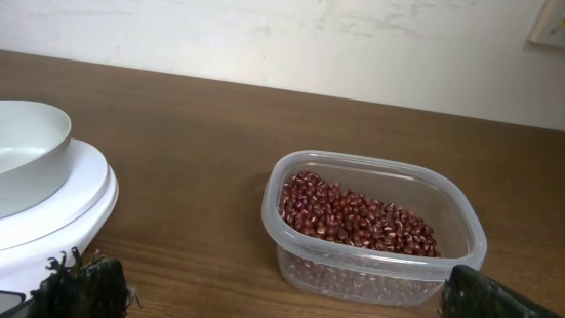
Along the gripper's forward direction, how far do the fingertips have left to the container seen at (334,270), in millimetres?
About 105 millimetres.
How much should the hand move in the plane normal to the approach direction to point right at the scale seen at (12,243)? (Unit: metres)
Left 0.199 metres and down 0.083 metres.
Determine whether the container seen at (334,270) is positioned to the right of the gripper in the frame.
Yep.
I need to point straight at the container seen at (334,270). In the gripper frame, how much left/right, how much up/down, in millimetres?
Right 31 millimetres and down 95 millimetres.
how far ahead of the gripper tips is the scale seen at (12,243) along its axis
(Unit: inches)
About 4.6 inches.
